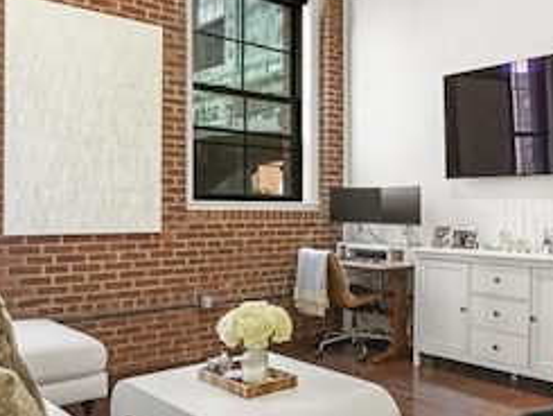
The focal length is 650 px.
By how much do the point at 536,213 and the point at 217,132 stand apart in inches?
102

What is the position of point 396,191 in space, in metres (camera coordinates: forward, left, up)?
(5.07, -0.97, 0.13)

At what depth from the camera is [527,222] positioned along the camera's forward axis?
4370mm

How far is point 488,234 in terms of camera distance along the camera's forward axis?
15.2ft

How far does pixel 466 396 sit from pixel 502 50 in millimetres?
2479

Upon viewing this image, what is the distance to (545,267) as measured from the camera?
12.5 feet

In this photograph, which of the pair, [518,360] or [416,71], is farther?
[416,71]

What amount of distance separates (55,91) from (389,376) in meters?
2.87

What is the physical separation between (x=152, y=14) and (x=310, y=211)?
2.01 metres

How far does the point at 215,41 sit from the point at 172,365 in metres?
2.53

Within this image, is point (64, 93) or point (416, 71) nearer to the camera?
point (64, 93)

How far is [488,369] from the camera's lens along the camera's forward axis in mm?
4330

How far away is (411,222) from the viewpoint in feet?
16.4

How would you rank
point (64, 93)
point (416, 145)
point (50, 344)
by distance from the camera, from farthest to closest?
point (416, 145) → point (64, 93) → point (50, 344)

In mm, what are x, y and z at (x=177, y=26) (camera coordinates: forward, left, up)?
(4927, 678, 1322)

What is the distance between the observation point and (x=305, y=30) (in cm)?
584

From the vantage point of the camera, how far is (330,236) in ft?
19.0

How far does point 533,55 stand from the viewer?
436 cm

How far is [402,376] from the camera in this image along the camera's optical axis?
14.4 feet

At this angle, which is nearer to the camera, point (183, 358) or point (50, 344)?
point (50, 344)

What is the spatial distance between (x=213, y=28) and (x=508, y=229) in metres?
2.83

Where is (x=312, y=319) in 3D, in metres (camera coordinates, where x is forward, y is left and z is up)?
(5.57, -0.34, -0.96)

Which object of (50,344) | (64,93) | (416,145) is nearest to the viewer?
(50,344)
